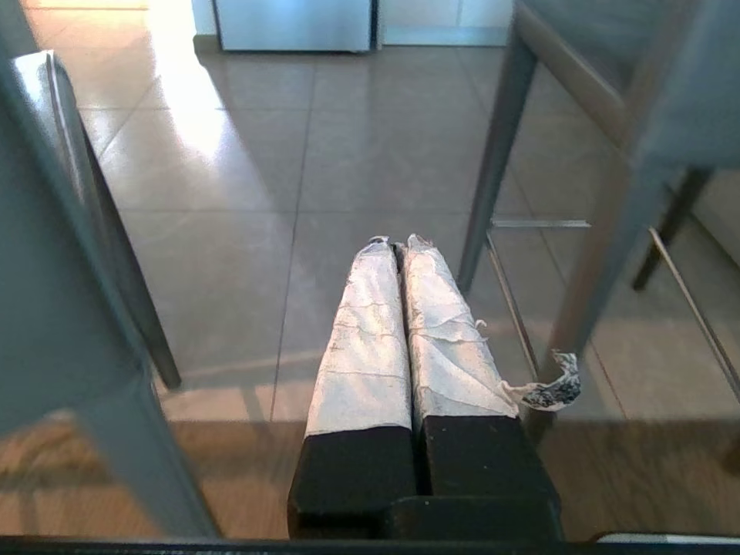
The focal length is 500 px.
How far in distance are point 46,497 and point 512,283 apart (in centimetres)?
93.4

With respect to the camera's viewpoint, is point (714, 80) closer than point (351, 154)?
Yes

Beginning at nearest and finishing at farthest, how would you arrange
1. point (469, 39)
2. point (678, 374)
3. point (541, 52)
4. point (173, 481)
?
1. point (173, 481)
2. point (541, 52)
3. point (678, 374)
4. point (469, 39)

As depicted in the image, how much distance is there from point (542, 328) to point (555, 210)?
0.44m

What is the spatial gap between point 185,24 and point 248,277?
1.80 m

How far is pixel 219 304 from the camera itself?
3.339 ft

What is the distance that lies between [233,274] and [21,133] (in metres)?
0.95

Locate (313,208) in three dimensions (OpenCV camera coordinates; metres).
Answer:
(-0.143, -0.175, 1.276)

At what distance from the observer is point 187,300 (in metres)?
1.02

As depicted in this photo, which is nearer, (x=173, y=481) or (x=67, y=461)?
(x=173, y=481)

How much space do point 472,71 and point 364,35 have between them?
45.5 centimetres

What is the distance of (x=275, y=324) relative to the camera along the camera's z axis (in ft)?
3.23

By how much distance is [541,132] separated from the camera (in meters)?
1.63

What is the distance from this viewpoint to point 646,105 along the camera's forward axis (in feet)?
1.37

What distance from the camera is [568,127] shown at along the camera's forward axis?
1.66m

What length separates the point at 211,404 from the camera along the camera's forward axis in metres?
0.85

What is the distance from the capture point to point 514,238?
1224 millimetres

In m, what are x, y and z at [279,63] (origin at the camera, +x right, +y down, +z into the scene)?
(-0.358, -0.848, 1.989)

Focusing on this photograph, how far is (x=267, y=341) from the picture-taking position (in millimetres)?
955

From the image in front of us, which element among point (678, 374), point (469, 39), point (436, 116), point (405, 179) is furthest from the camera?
point (469, 39)

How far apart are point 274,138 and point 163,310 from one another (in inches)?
29.28

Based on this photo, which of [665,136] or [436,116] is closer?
[665,136]

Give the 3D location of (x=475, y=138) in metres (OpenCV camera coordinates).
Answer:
(0.328, -0.434, 1.587)
